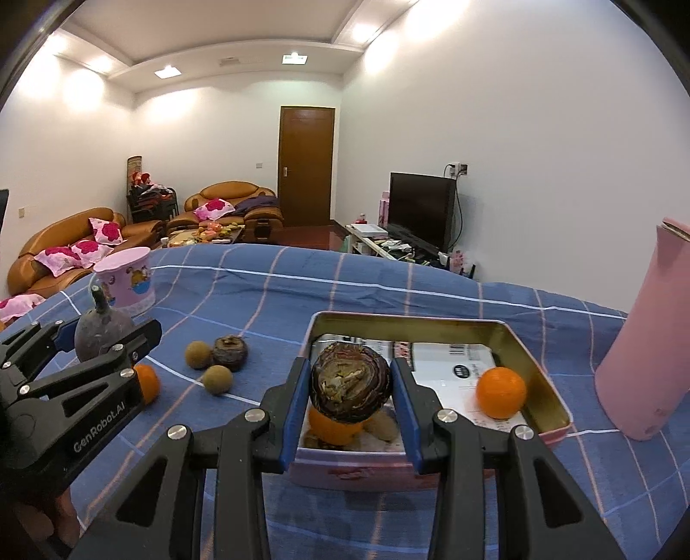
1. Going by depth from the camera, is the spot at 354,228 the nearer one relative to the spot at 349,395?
no
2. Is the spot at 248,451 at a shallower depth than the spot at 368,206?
yes
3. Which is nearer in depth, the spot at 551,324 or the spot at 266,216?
the spot at 551,324
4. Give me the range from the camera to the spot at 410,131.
1.88 m
